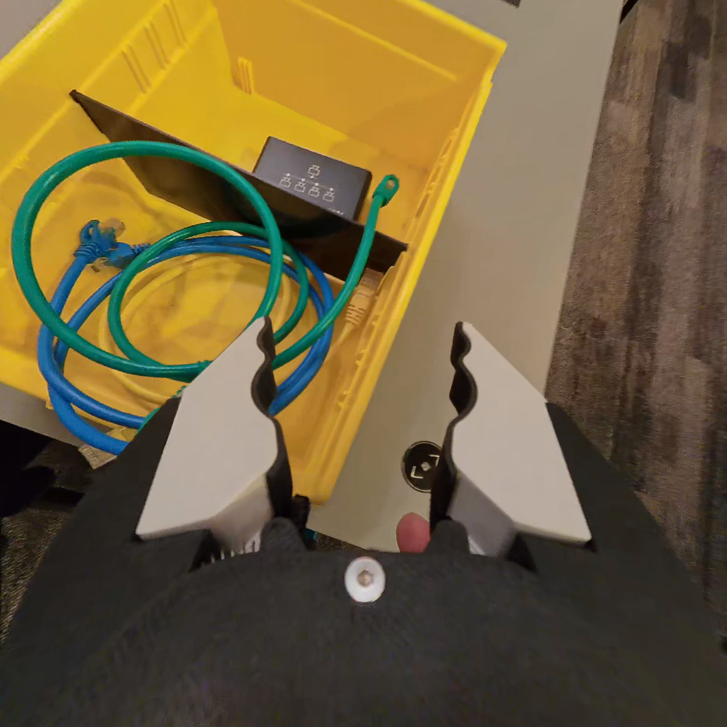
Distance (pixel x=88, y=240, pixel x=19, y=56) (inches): 3
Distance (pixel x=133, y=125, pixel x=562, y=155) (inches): 14
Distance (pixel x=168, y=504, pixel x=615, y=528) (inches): 3
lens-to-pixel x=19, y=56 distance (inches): 6
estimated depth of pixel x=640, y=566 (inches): 2
